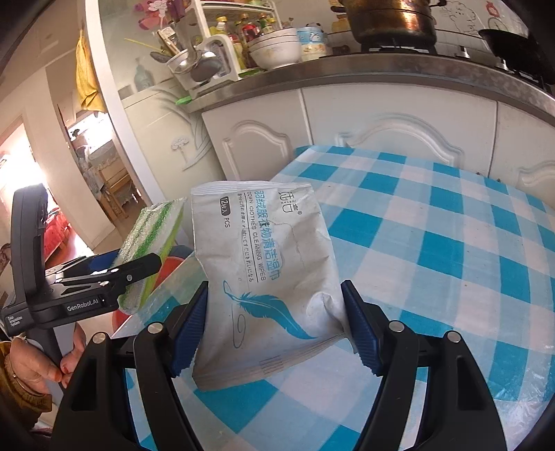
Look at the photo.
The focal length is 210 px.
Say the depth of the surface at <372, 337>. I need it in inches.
2.7 in.
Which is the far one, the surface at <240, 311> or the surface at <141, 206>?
The surface at <141, 206>.
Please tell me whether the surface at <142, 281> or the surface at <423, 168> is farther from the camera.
The surface at <423, 168>.
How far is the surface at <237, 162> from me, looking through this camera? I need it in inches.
27.1 in.
